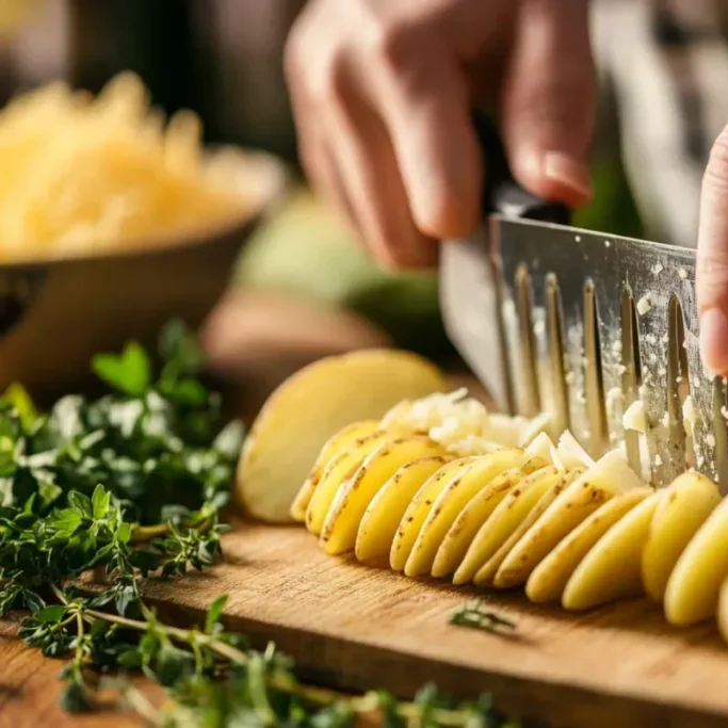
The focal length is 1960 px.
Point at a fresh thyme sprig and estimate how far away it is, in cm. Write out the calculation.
Position in the image: (480, 618)
Endpoints: (451, 612), (514, 626)
Apparent size = sqrt((514 - 451)^2 + (626 - 612)^2) = 65 px
Physical size ≈ 1.3 cm
Distance from the camera = focal length * physical size / apparent size = 1960 * 1.3 / 65 = 39.2 cm
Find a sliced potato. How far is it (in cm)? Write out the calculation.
Position in the image: (320, 419)
Endpoints: (235, 489), (407, 352)
Apparent size = sqrt((407 - 235)^2 + (489 - 352)^2) = 220 px
Physical size ≈ 5.4 cm
Distance from the camera = focal length * physical size / apparent size = 1960 * 5.4 / 220 = 48.1 cm
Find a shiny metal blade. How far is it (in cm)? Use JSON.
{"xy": [631, 353], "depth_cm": 44.8}
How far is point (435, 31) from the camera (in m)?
0.525
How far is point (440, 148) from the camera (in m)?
0.503
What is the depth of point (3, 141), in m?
0.607
